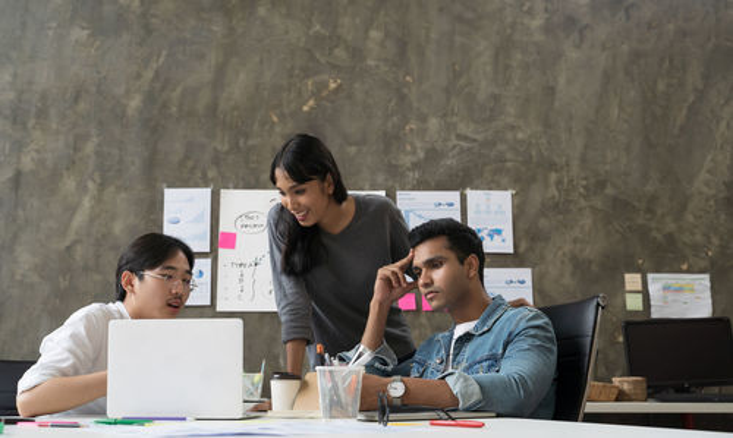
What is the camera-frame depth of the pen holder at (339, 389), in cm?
120.9
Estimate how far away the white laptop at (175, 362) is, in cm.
124.4
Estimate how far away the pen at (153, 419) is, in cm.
122.3
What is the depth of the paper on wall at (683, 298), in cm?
358.2
